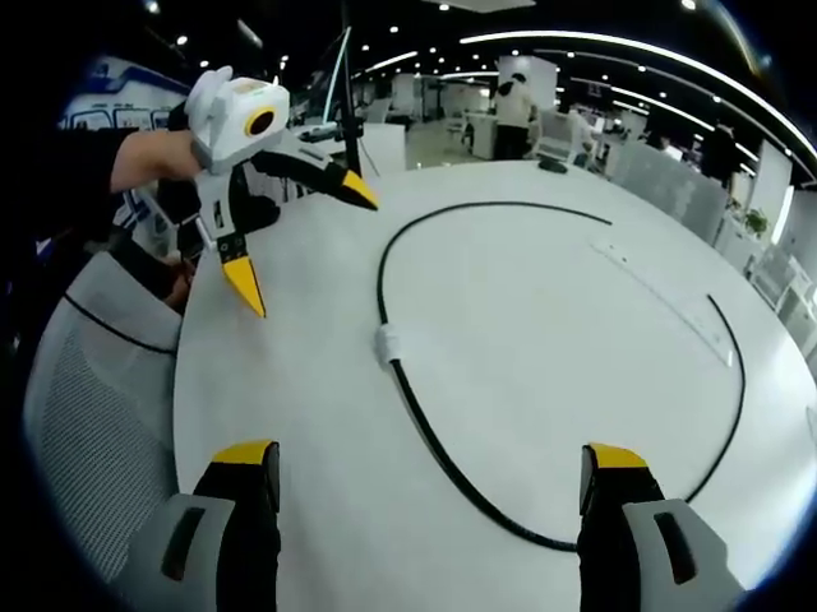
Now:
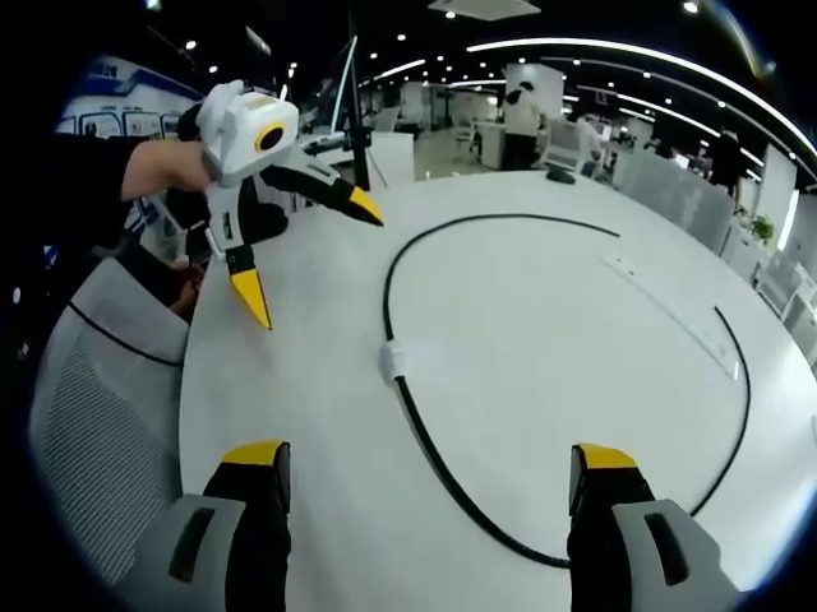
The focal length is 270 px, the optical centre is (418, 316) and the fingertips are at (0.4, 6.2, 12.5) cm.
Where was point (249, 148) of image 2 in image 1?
[239, 133]
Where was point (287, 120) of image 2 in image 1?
[278, 104]
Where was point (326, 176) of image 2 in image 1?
[318, 160]
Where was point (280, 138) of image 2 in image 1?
[270, 122]
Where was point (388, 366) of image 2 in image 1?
[383, 349]
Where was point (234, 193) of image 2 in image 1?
[224, 181]
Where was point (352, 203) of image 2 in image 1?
[346, 187]
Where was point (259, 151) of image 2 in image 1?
[250, 136]
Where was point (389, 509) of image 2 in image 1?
[388, 499]
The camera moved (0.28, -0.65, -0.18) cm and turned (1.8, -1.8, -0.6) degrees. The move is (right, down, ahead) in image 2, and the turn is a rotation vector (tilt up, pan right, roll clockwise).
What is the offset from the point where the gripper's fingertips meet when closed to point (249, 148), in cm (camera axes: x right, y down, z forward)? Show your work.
Match in image 1: (239, 133)
Lens distortion: too large to triangulate
Estimated depth ~ 14.3 cm
Right of the camera ~ -12.6 cm
Down from the camera ~ -12.5 cm
From the fingertips = (right, down, depth) - fingertips = (-12.6, -12.5, 14.3) - (0.4, 6.2, 12.5) = (-13.0, -18.7, 1.8) cm
If I closed now, would that point be between the fingertips? no
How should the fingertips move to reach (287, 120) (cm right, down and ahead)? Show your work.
Match in image 1: (278, 104)
Lens distortion: too large to triangulate
Estimated depth ~ 15.0 cm
Right of the camera ~ -10.2 cm
Down from the camera ~ -15.2 cm
From the fingertips = (right, down, depth) - fingertips = (-10.2, -15.2, 15.0) - (0.4, 6.2, 12.5) = (-10.6, -21.4, 2.5) cm
If I closed now, would that point be between the fingertips? no
